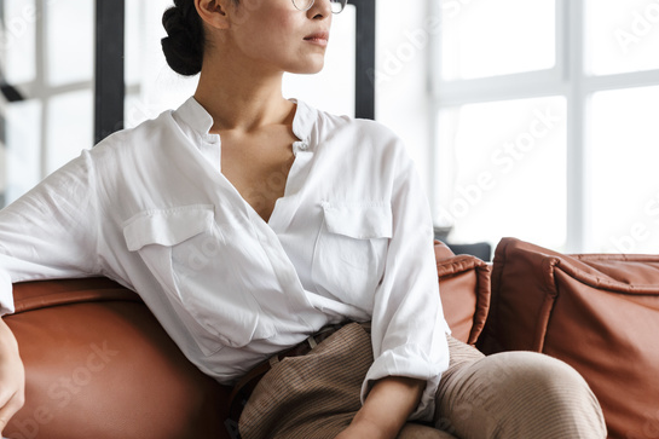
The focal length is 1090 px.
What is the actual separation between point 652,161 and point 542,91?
0.94 metres

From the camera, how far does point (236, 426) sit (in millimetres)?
1684

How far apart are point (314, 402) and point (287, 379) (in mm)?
53

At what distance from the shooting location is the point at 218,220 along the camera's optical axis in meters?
1.64

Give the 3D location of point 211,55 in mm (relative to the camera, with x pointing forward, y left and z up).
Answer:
(1839, 199, 277)

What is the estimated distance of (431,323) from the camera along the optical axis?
5.14ft

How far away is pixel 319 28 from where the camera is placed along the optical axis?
5.71 feet

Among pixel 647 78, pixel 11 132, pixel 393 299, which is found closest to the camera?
pixel 393 299

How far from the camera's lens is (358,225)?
166 cm

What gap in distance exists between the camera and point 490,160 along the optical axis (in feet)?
23.0

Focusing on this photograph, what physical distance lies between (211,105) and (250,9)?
173 millimetres

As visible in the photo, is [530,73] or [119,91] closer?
[119,91]

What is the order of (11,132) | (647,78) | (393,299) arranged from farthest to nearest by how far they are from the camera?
(647,78) → (11,132) → (393,299)

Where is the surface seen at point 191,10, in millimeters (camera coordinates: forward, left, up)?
(1852, 234, 355)

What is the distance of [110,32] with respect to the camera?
4.17 metres

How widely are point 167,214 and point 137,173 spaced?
98 mm

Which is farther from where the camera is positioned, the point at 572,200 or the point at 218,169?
the point at 572,200

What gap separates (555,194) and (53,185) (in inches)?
209

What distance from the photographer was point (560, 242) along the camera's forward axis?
6.59 m

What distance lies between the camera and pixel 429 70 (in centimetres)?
750

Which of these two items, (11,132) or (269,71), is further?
(11,132)

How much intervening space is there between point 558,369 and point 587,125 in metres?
5.18

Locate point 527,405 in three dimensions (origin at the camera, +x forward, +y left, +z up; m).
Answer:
(1.29, -0.24, -0.22)
